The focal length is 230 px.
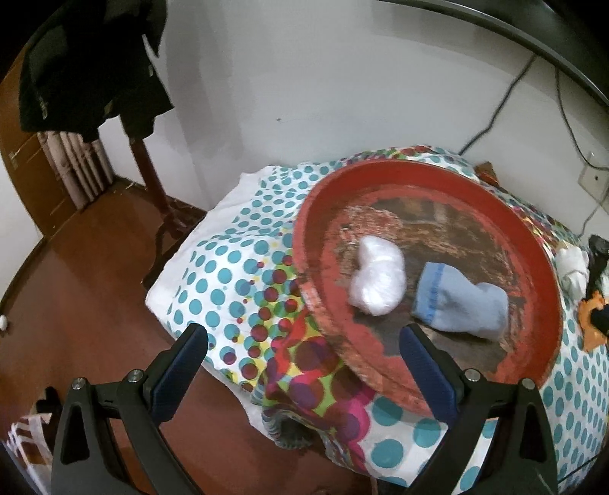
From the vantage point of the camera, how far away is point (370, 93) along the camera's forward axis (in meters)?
0.381

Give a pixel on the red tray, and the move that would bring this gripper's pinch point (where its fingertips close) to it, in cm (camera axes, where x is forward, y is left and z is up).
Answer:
(415,171), offset (16.8, -16.4, 16.2)

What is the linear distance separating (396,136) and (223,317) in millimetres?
478

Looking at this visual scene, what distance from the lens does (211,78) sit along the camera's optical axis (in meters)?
0.515

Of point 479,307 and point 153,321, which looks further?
point 153,321

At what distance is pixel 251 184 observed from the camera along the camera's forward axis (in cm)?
57.0

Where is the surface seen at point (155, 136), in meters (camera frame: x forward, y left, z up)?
(0.864, 0.727, 0.601)

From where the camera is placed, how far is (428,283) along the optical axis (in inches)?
7.09

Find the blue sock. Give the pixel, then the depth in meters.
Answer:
[461, 305], 0.155 meters

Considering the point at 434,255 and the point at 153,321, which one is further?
the point at 153,321

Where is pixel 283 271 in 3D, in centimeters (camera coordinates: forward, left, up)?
(35.4, 3.0, -2.0)

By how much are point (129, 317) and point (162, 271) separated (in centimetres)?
70.1

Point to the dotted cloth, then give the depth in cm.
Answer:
(228, 274), 34.6 cm

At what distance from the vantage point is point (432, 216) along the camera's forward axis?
271mm

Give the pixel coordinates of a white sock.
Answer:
(573, 267)

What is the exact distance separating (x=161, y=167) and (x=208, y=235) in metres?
0.940

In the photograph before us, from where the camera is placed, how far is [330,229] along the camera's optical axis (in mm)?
253

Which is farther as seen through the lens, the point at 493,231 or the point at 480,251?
the point at 493,231

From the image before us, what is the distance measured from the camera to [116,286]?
3.027 feet

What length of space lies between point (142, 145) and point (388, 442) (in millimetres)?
932

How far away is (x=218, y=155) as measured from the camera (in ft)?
2.470
